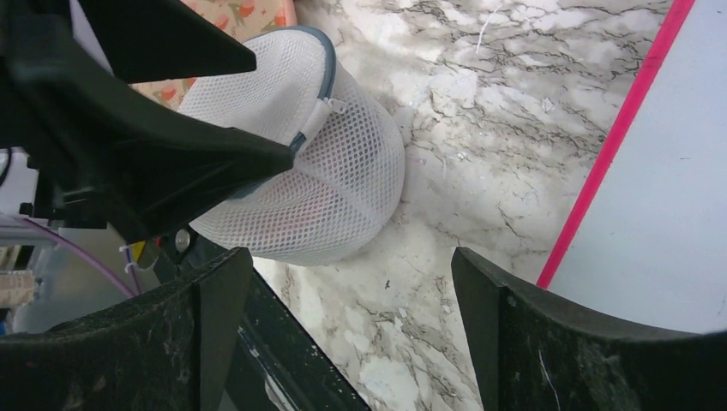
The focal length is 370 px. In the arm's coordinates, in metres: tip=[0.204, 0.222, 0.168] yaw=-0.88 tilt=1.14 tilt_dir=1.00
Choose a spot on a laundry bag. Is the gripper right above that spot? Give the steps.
Laundry bag: pixel (306, 216)
Where the gripper would land: (468, 261)
Error right in the image ≈ -0.076 m
Error up in the image ≈ 0.029 m
Image right, in the arm's axes = (cos(yaw), sin(yaw)) = (cos(-0.88), sin(-0.88)) = (0.637, -0.771)
Image up, in the arm's axes = (-sin(yaw), cos(yaw)) = (0.771, 0.637)
Move = error right × image right + error up × image up = -0.076 × (0.637, -0.771) + 0.029 × (0.771, 0.637) = (-0.026, 0.077) m
Target = tip + move = (0.204, 0.222) + (-0.026, 0.077) = (0.178, 0.299) m
Length of the move = √((-0.026)² + 0.077²) = 0.081 m
Lined up (within 0.02 m)? 0.081 ≥ 0.02, so no
